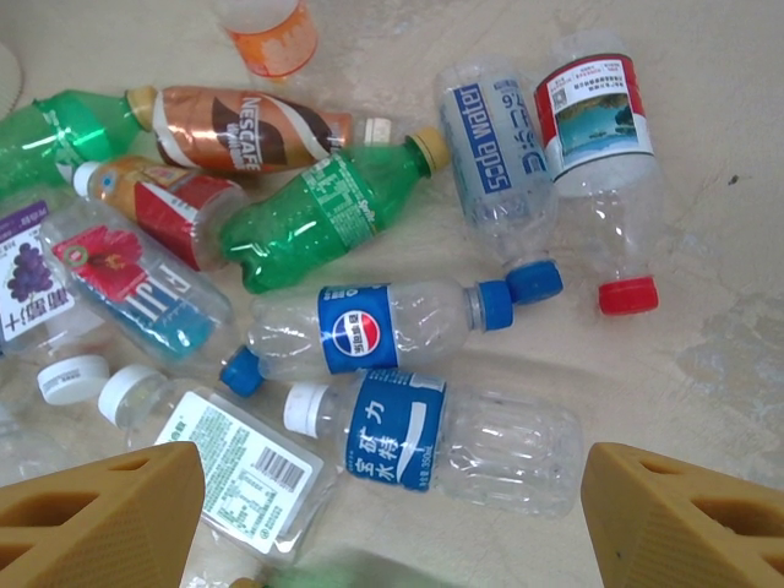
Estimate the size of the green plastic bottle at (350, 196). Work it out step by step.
Physical span ~ 15.3 cm
Endpoints: (240, 263), (442, 141)
Span in the image = sqrt((442 - 240)**2 + (263 - 141)**2) = 236 px
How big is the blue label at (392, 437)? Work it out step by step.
Physical span ~ 5.9 cm
Endpoints: (384, 482), (405, 372)
Span in the image = sqrt((405 - 384)**2 + (482 - 372)**2) = 112 px
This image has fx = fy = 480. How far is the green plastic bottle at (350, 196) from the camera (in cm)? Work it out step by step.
Depth = focal length * physical span / span in the image = 480 * 15.3 / 236 = 31.1 cm
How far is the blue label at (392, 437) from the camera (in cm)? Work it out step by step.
Depth = focal length * physical span / span in the image = 480 * 5.9 / 112 = 25.3 cm
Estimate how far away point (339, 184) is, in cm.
29.7
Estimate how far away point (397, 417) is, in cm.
25.0
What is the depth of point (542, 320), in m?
0.32
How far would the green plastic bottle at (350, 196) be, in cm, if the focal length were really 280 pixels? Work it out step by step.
Depth = focal length * physical span / span in the image = 280 * 15.3 / 236 = 18.2 cm
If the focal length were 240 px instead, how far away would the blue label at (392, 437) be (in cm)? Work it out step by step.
Depth = focal length * physical span / span in the image = 240 * 5.9 / 112 = 12.6 cm
